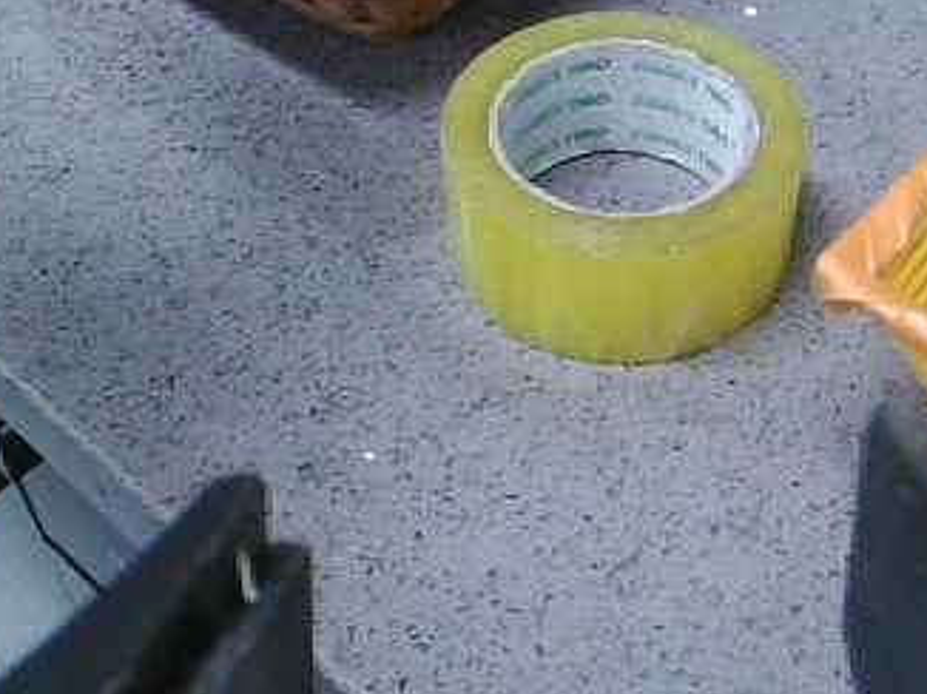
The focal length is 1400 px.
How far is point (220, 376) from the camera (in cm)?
41.4
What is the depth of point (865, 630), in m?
0.11
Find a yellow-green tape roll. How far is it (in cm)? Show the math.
Pixel: (592, 285)
Edges: (447, 186), (797, 186)
Span in the image = 797 - 447 = 350 px
Real span ≈ 10.2 cm
Distance from the camera = focal length · real span / span in the image = 1400 · 10.2 / 350 = 40.8 cm
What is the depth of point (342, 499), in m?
0.38
